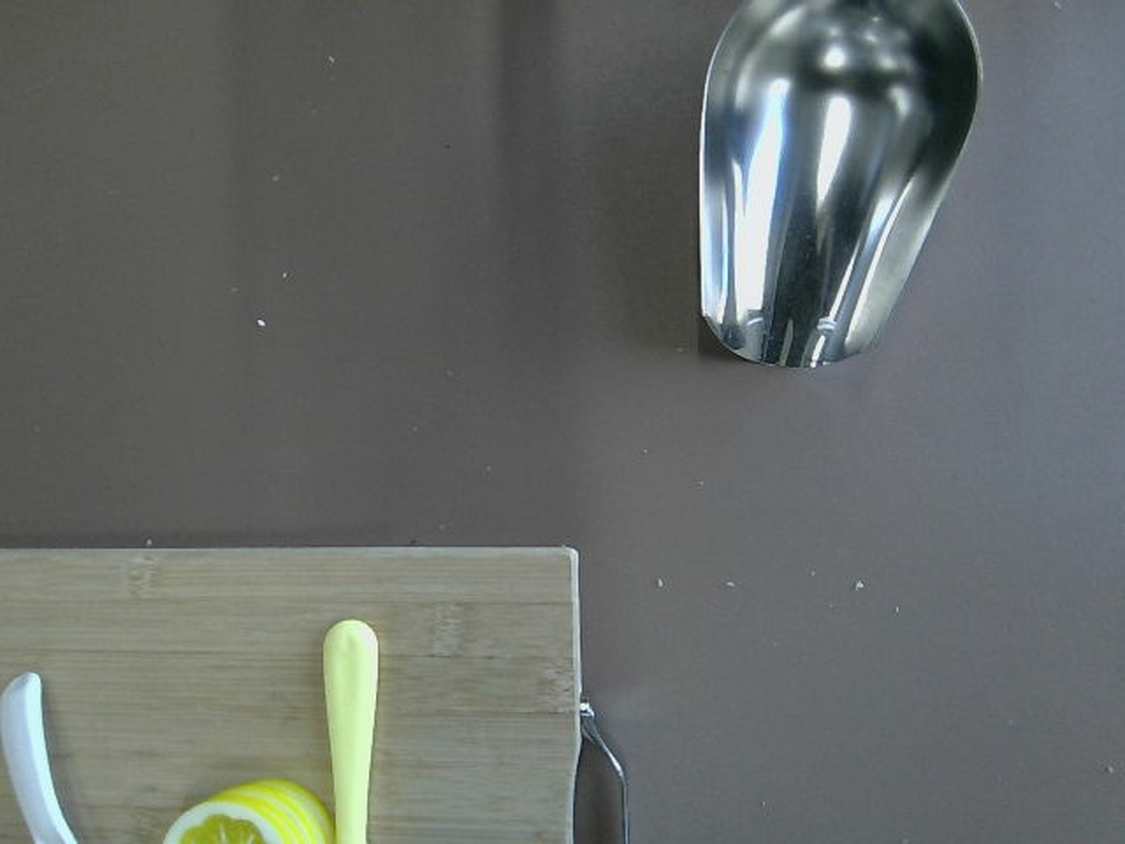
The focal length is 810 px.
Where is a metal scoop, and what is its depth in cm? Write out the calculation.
Position in the image: (830, 166)
Opposite edges: (700, 184), (946, 184)
Size in the image = 946 - 700 = 246 px
Real size ≈ 9.1 cm
Distance = focal length × real size / size in the image = 810 × 9.1 / 246 = 30.0 cm
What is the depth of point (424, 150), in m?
0.352
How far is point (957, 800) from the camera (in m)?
0.330
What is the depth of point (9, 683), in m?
0.354
